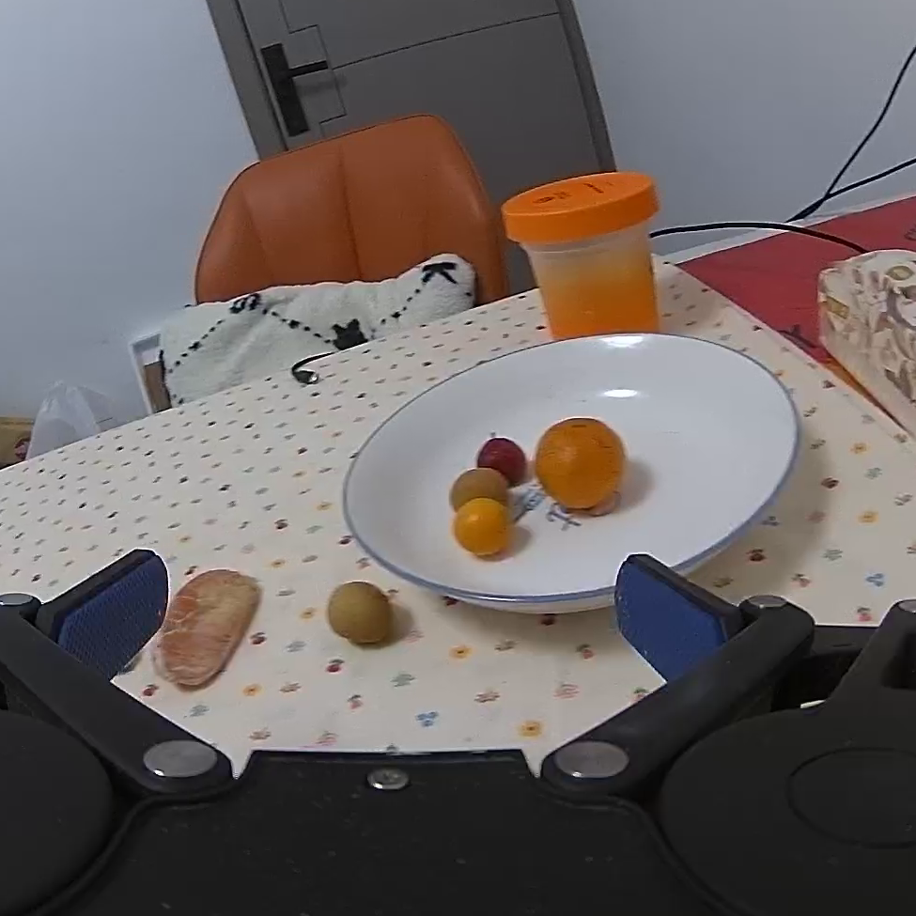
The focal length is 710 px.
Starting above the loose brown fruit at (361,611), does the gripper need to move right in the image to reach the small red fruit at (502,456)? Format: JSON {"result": "yes"}
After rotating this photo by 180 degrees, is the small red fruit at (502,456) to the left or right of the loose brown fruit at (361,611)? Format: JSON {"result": "left"}
